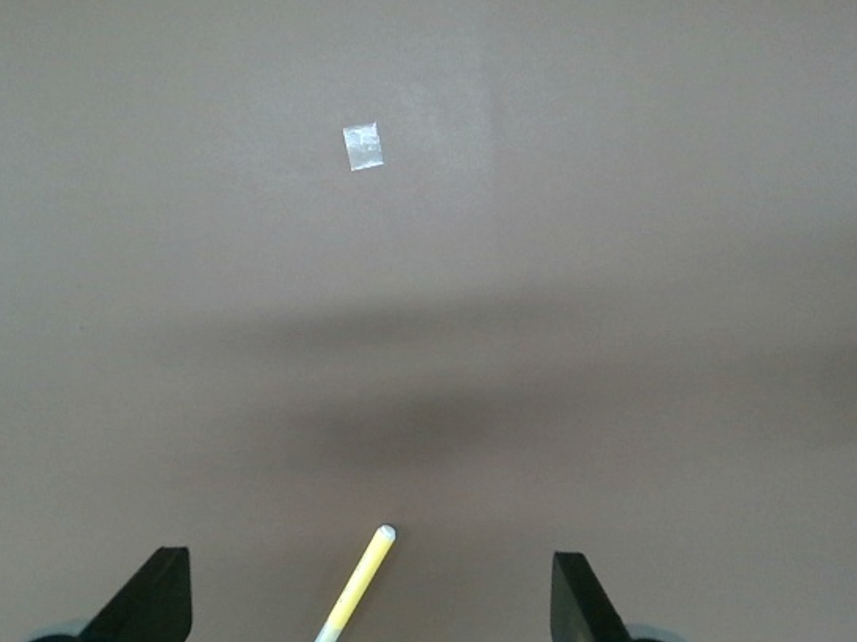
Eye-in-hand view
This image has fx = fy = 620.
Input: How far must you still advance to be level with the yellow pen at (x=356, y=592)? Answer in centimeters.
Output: 33.1 centimeters
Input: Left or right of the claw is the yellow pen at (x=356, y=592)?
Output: left
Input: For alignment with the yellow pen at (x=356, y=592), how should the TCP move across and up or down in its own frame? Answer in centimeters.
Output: 3.6 centimeters to the left, 18.4 centimeters down
